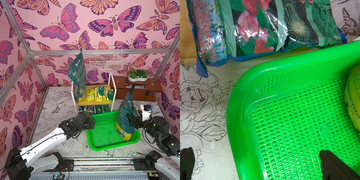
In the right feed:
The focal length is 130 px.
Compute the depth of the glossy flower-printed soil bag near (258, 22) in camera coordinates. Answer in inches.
About 6.5 in from the camera.
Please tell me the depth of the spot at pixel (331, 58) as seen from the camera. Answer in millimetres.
The camera is 209 mm from the spot at pixel (331, 58).
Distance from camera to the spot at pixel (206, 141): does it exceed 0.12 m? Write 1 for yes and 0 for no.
1
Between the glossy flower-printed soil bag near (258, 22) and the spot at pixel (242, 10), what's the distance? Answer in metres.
About 0.023 m.
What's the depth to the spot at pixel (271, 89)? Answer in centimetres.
Roughly 23.4 cm.
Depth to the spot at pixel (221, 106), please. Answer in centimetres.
23.6 cm from the camera.
